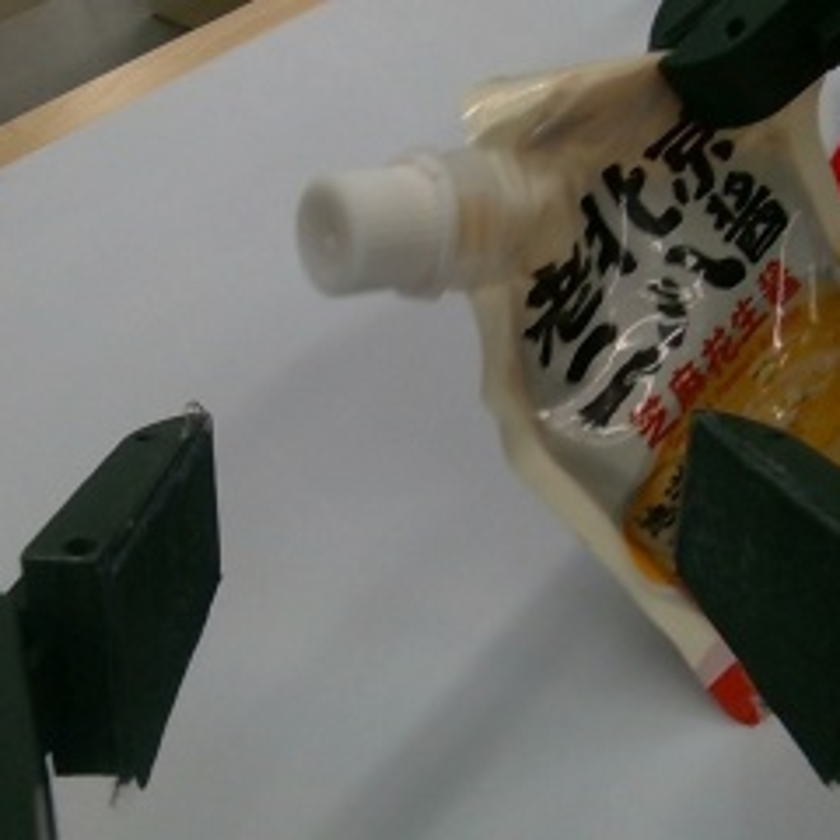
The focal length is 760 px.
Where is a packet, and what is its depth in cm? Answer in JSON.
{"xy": [638, 236], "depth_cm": 13.8}
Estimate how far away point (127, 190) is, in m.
0.359
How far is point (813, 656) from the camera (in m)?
0.077
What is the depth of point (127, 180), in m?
0.365
